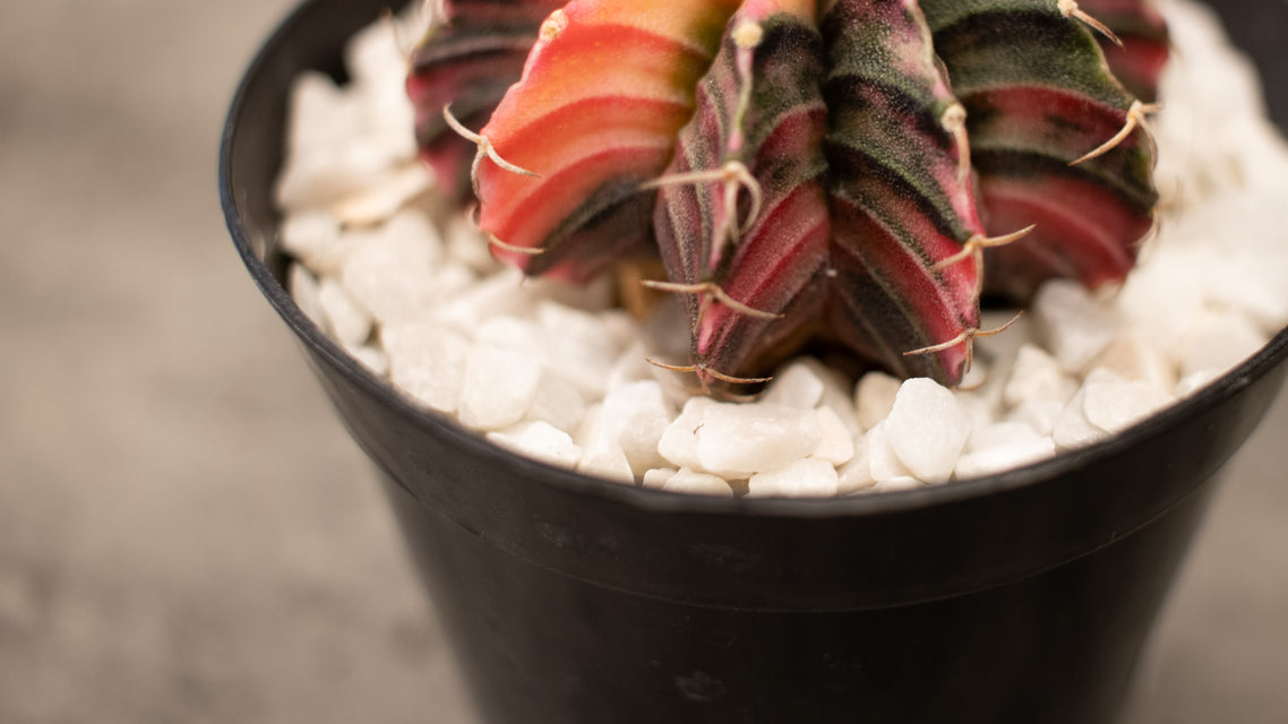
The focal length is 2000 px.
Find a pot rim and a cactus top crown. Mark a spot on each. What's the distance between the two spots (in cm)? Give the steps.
Pot rim: pixel (823, 505), depth ~ 12.8 cm
Cactus top crown: pixel (795, 83), depth ~ 14.1 cm
Offset in the image plane ~ 2.8 cm
Depth offset = 14.1 - 12.8 = 1.3 cm
Distance = sqrt(offset in the image plane**2 + depth offset**2) = sqrt(2.8**2 + 1.3**2) = 3.1 cm
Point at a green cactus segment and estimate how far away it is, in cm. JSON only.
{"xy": [892, 171], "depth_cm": 14.1}
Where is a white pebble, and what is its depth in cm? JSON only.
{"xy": [756, 439], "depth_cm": 14.2}
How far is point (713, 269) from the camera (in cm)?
13.8
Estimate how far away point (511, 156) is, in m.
0.145
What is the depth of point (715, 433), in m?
0.143
